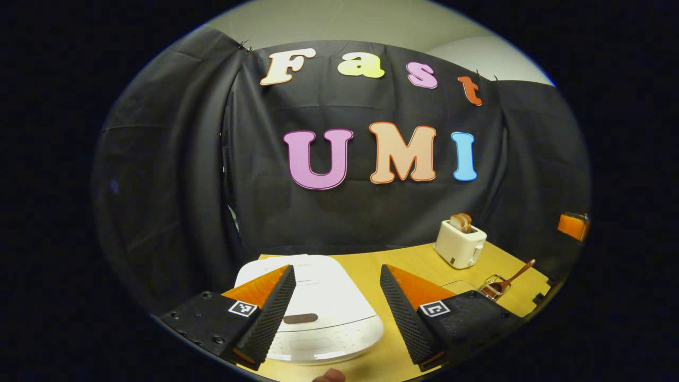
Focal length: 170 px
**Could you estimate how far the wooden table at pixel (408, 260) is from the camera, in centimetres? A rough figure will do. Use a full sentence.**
Seen from the camera, the wooden table at pixel (408, 260) lies at a depth of 60 centimetres.

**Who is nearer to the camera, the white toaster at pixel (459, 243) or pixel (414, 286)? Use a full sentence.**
In the comparison between the white toaster at pixel (459, 243) and pixel (414, 286), the closer to the camera is pixel (414, 286).

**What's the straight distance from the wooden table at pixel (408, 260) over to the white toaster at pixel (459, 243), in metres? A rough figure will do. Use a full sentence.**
The distance from the wooden table at pixel (408, 260) to the white toaster at pixel (459, 243) is 0.22 metres.

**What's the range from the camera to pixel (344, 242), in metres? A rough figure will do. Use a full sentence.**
Seen from the camera, pixel (344, 242) lies at a depth of 0.79 metres.

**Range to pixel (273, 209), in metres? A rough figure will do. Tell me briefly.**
From the lens, pixel (273, 209) is about 0.71 metres away.

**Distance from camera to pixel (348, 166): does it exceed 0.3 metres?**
yes

